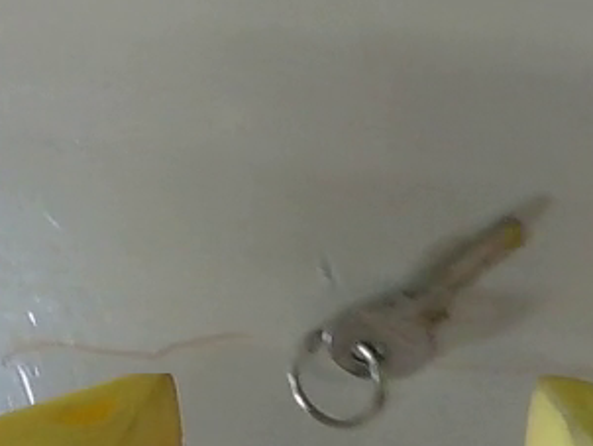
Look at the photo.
- point (350, 323) depth: 5 inches
- nearer item, point (515, 258) vs point (209, 364): point (515, 258)
- camera range to point (53, 54): 4 inches
- range to point (44, 419): 3 inches
- point (515, 258) / point (209, 364) distance: 2 inches
- further back: point (303, 8) or point (10, 128): point (10, 128)
